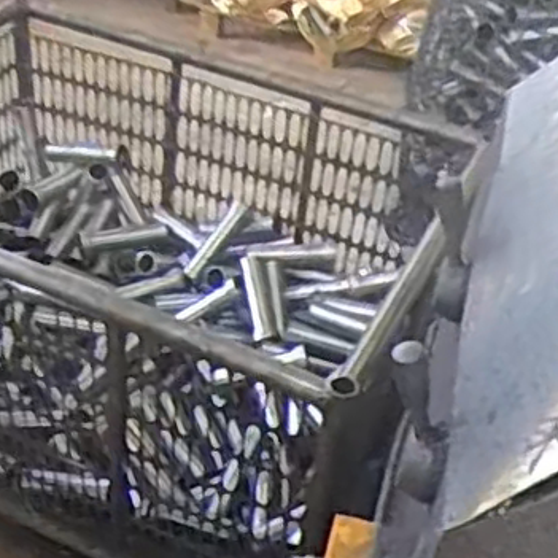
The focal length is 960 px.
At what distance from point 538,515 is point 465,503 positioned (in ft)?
0.142

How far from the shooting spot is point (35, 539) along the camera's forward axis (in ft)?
5.409

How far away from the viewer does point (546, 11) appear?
2.119 meters

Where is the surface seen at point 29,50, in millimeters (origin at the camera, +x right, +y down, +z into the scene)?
(-481, -439, 1869)

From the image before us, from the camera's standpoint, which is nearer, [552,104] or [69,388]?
[552,104]

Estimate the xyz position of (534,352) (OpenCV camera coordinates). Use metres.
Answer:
(0.162, 0.047, 0.612)

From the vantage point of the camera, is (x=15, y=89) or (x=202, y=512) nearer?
(x=202, y=512)

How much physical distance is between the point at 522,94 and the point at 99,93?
1113mm

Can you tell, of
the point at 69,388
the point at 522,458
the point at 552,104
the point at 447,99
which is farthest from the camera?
the point at 447,99

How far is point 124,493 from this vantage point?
1.522 metres

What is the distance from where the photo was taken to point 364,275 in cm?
184.5

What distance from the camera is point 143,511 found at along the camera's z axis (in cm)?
151.6

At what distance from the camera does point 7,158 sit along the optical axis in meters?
1.996

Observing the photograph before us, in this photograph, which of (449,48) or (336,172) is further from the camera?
(449,48)

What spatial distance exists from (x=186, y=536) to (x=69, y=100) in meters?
0.939

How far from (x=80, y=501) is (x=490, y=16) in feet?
4.498

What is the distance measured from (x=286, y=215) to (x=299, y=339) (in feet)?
1.140

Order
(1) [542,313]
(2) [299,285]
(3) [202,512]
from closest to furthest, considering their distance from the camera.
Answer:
1. (1) [542,313]
2. (3) [202,512]
3. (2) [299,285]

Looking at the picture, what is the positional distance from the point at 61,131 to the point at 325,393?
1.073 meters

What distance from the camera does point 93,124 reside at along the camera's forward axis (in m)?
1.964

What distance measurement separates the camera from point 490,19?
85.64 inches

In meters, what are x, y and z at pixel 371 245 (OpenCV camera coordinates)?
(0.176, -0.062, 1.861)

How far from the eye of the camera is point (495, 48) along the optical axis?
2198mm
